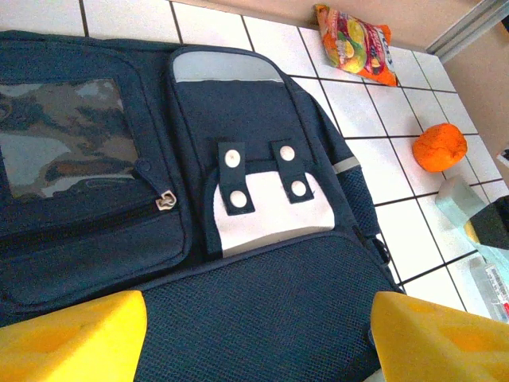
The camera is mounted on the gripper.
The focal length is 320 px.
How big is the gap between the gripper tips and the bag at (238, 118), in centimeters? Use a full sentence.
The gap between the jaw tips and the bag at (238, 118) is about 20.2 centimeters.
